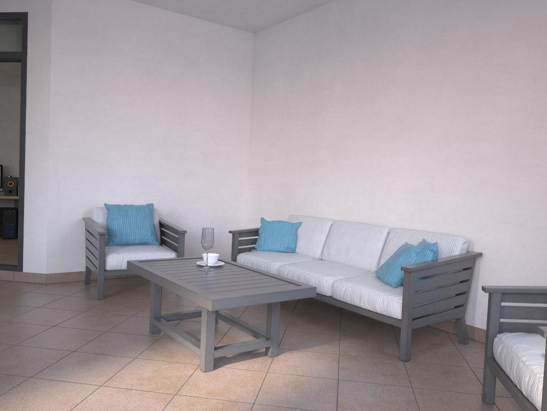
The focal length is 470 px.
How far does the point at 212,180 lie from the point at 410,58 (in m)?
2.67

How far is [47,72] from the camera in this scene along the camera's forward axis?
4.52 m

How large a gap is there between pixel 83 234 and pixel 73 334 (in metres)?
1.78

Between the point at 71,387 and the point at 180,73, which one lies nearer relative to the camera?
the point at 71,387

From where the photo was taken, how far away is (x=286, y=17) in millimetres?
5213

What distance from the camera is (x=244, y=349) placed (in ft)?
9.21

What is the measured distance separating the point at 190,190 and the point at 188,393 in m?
3.30

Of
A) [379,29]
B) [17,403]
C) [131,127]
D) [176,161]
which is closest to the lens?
[17,403]

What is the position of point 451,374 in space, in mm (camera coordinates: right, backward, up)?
(1045, -2788, -995)

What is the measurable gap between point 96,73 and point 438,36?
10.6ft

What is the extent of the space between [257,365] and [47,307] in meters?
2.00

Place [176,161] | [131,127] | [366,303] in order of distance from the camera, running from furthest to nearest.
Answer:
1. [176,161]
2. [131,127]
3. [366,303]

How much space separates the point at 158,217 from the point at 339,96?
7.69ft

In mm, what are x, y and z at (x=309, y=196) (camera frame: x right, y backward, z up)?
(377, -4958, 98)

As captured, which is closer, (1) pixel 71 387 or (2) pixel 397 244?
(1) pixel 71 387

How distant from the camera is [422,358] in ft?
9.94

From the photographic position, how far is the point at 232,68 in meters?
5.67

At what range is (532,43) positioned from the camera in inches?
124

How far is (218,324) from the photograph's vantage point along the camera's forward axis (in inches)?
140

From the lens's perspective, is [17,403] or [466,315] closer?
[17,403]

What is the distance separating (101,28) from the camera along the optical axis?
15.6ft

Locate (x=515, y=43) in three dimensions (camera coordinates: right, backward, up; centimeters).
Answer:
(165, -323, 110)

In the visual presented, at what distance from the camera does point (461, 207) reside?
355cm
